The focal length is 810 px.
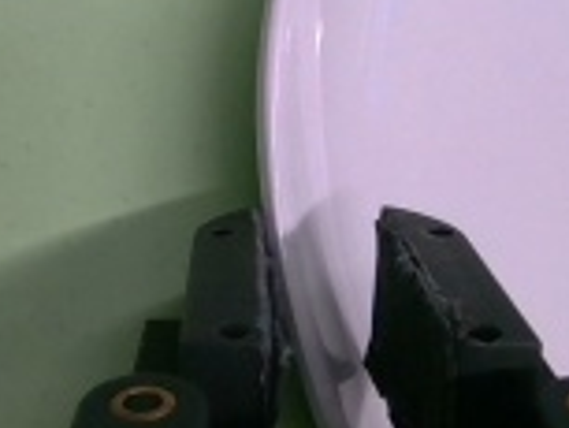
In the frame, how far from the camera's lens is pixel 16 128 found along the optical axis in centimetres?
11.3

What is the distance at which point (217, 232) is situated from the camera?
9.7 centimetres

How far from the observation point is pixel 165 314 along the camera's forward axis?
117mm

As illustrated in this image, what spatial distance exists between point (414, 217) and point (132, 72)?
0.175ft

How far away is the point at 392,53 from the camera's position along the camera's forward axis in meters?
0.141

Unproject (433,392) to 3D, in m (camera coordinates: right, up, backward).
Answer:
(0.014, -0.017, -0.077)

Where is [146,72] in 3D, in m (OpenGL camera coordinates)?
(-0.022, 0.022, -0.128)

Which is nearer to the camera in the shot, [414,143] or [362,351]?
[362,351]

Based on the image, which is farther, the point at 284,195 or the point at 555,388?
the point at 284,195

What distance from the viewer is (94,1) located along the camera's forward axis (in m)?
0.126

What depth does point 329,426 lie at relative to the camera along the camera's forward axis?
96 millimetres

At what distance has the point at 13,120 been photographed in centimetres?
11.3

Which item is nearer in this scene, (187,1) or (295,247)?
(295,247)

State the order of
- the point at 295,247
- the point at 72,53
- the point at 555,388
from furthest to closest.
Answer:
the point at 72,53 → the point at 295,247 → the point at 555,388

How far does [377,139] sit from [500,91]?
47 millimetres

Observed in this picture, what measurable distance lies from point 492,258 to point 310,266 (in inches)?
2.28

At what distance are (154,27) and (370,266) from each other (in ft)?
0.173

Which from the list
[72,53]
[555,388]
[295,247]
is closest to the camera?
[555,388]

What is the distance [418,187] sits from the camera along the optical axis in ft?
0.447

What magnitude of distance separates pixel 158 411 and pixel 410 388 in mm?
29

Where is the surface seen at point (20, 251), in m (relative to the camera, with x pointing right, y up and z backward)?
(-0.036, -0.005, -0.108)

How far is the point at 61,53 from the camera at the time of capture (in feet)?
0.394

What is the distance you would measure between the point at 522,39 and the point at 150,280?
0.330ft
